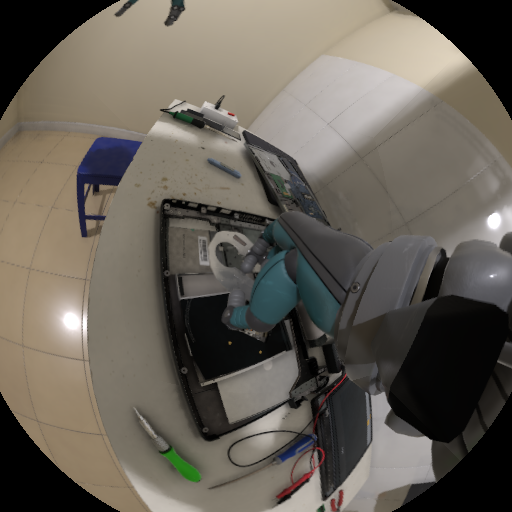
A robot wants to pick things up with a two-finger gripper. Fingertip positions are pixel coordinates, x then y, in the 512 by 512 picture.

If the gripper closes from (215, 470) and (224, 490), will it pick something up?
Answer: No

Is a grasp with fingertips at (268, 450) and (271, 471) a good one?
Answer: Yes

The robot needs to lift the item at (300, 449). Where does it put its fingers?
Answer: [[283, 443], [292, 457]]

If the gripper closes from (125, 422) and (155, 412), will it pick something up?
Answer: No

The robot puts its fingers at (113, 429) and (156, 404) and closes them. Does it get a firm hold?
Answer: No

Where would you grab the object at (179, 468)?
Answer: [[152, 454], [179, 441]]

